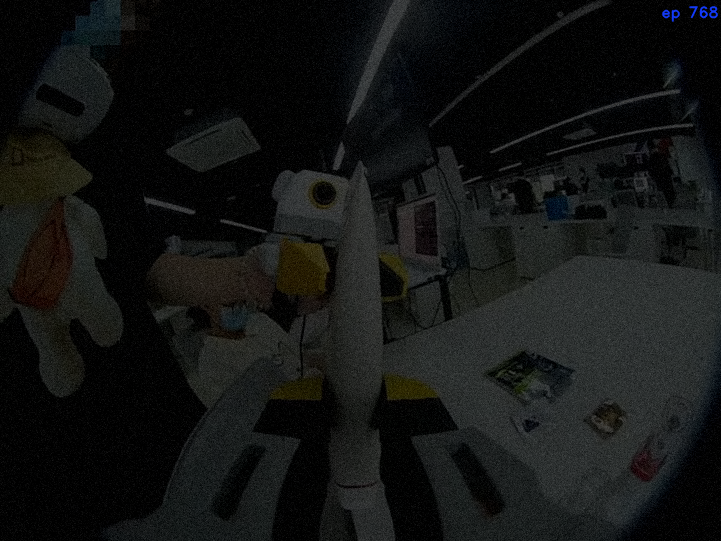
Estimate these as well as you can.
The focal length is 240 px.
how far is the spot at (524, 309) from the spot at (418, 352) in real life 33.6 centimetres
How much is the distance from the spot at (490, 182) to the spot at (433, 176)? 197.1 centimetres
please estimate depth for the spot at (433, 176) 426.1 centimetres
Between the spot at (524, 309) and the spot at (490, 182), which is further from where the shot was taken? the spot at (490, 182)
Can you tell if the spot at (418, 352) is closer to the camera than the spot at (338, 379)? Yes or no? no
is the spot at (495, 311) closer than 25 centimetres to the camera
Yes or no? no
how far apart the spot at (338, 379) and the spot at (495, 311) 66.2 centimetres
